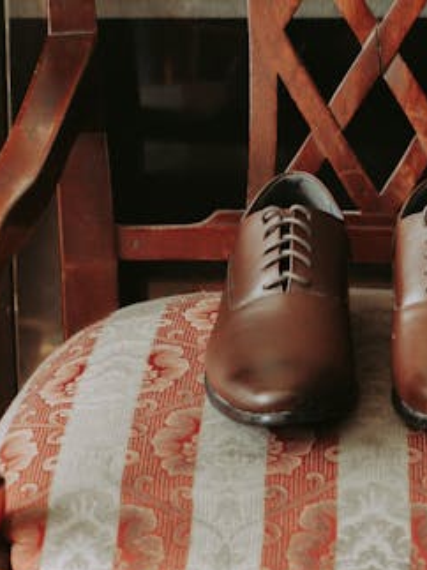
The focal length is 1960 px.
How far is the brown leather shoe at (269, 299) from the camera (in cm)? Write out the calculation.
Edges: (281, 174), (281, 426)
True span across the view ≈ 17.9 cm
Span in the image = 426 − 174 = 252 px
Distance from the camera = focal length × true span / span in the image = 1960 × 17.9 / 252 = 139.2 cm
